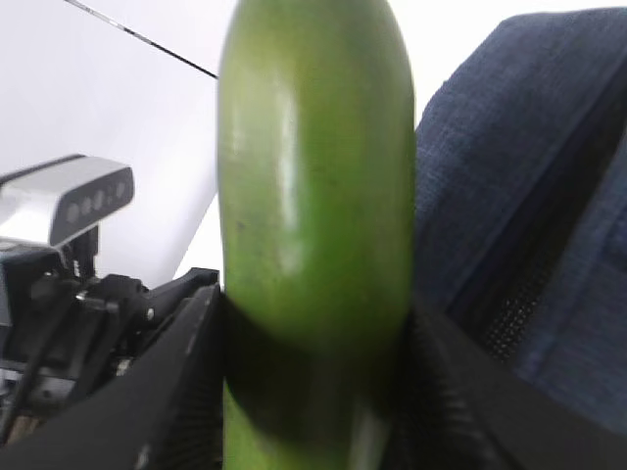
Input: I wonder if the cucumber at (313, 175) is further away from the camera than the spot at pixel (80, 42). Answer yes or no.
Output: No
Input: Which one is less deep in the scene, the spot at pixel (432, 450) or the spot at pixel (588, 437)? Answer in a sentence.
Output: Between the spot at pixel (432, 450) and the spot at pixel (588, 437), the one closer to the camera is the spot at pixel (588, 437).
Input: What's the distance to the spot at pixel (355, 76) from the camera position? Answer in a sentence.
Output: The depth of the spot at pixel (355, 76) is 8cm.
